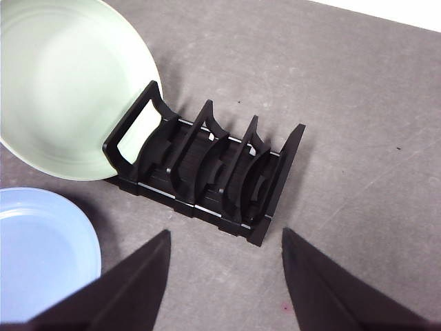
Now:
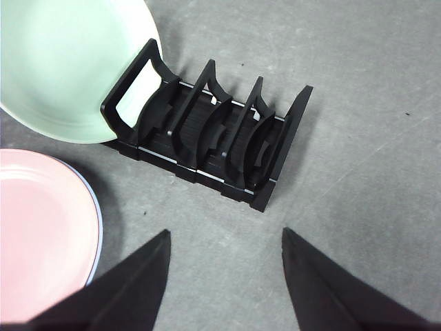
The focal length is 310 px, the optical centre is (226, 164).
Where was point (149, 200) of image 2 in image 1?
[147, 235]
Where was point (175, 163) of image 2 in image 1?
[173, 198]
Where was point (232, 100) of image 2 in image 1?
[229, 136]
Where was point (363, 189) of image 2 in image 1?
[358, 223]
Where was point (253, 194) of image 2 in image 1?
[250, 228]
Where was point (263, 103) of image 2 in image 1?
[259, 139]
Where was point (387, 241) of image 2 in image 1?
[384, 275]
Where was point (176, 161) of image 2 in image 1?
[174, 196]
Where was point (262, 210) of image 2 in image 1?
[259, 245]
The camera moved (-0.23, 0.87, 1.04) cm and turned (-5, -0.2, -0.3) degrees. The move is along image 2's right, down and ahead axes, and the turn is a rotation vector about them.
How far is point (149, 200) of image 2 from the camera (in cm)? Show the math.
Same point in image 1: (147, 235)
Lens distortion: small
Without the rotation = (147, 235) rotated by (5, 0.2, 0.3) degrees = (149, 207)
Shift in y = 207 - 200 = 7 px, too small to triangulate
Depth by eye: about 33.7 cm
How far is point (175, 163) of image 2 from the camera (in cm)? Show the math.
Same point in image 1: (173, 198)
Lens distortion: small
Without the rotation = (173, 198) rotated by (5, 0.2, 0.3) degrees = (174, 171)
Shift in y = 171 - 163 = 8 px, too small to triangulate
Depth by eye: about 33.9 cm
